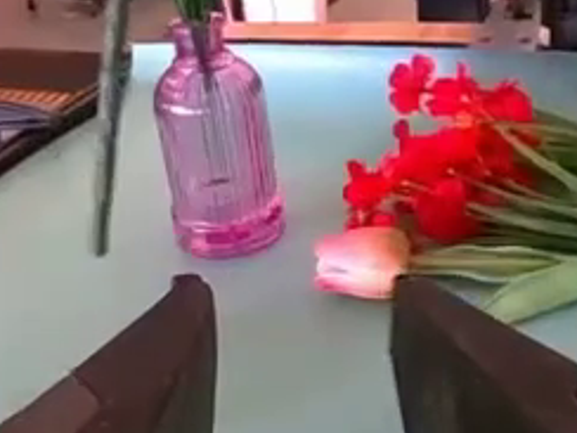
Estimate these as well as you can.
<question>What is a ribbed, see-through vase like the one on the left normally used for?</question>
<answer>Holding cut flowers</answer>
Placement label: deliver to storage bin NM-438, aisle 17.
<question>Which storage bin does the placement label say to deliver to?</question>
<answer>The label says to deliver to storage bin NM-438.</answer>
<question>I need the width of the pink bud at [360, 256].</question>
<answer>0.045 m.</answer>
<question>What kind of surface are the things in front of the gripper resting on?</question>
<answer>They are resting on a smooth, pale blue-green tabletop.</answer>
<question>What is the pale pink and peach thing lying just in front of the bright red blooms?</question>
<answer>It is a tulip flower, lying on its side with its green stem and leaves.</answer>
